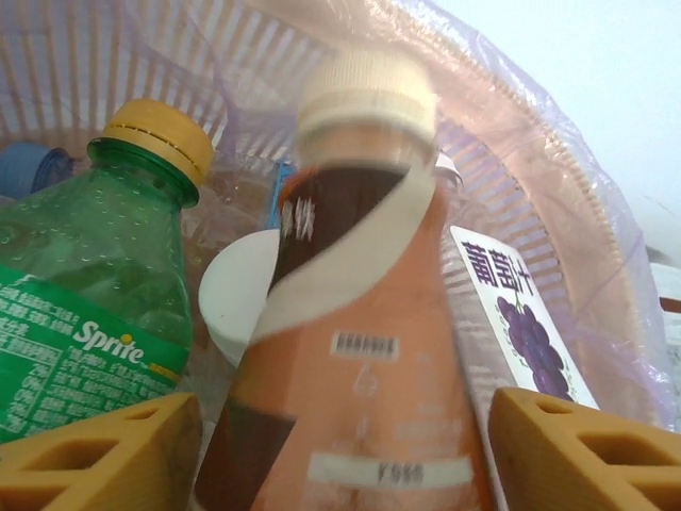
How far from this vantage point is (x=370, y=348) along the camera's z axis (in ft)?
0.245

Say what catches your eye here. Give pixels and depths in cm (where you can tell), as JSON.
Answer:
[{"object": "blue cap", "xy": [23, 167]}, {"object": "white round lid", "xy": [236, 293], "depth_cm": 12.5}, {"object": "orange-brown bottle", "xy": [362, 351], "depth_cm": 7.4}, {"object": "green Sprite bottle", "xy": [85, 277]}, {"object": "grape-label bottle", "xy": [521, 319], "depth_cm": 12.8}]

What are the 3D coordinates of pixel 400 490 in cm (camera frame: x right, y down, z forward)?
(1.0, 3.7, 6.6)

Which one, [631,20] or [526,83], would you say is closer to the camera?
[631,20]

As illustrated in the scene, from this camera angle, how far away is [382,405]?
70 millimetres

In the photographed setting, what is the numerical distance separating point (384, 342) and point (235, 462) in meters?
0.033

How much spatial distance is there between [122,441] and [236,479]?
20 millimetres

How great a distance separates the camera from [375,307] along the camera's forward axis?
7.8cm

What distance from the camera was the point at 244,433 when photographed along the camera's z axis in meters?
0.073

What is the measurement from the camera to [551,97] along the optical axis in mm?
461

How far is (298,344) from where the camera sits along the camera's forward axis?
0.076m

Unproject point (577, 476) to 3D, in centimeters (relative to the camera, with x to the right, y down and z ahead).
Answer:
(3.5, 3.2, 6.1)

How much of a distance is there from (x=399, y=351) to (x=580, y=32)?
0.444 meters

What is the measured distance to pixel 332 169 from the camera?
9.4 centimetres

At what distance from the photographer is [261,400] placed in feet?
0.245

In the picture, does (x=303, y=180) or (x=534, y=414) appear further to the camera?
(x=303, y=180)

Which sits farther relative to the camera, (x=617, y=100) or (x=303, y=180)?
(x=617, y=100)

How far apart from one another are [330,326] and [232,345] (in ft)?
0.170
